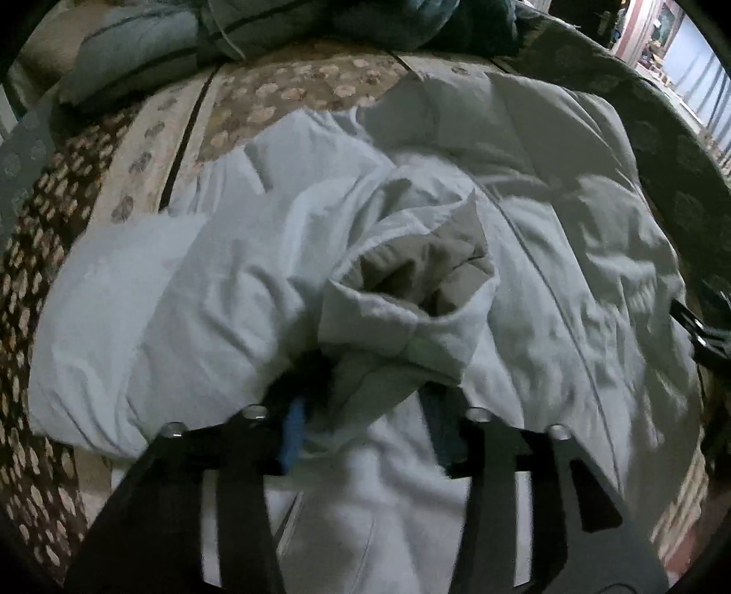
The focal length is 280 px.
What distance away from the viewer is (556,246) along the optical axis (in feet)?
0.62

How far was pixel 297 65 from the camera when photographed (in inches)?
17.07

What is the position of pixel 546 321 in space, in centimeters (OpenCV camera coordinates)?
(12.3, 1.8, 16.2)

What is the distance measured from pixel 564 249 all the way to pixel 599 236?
4.5 cm

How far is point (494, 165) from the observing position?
0.764 feet

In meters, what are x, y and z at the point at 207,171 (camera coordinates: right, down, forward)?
(-0.134, -0.105, 0.194)

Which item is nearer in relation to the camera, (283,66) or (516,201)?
(516,201)

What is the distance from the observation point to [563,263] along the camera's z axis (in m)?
0.18

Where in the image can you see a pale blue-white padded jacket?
(571, 256)

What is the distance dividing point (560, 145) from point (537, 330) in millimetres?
202

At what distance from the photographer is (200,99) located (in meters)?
0.39

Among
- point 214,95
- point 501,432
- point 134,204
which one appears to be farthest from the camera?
point 214,95

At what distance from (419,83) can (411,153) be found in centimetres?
9.2

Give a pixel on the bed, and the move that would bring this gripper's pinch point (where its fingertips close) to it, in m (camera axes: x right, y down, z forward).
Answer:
(283, 92), offset (-0.139, -0.383, 0.245)

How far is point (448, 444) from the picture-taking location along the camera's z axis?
6.8 centimetres

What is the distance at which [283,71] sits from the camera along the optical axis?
420mm

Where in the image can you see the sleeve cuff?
(411,311)

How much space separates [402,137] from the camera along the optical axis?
0.848 feet

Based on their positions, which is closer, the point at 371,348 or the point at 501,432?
the point at 501,432
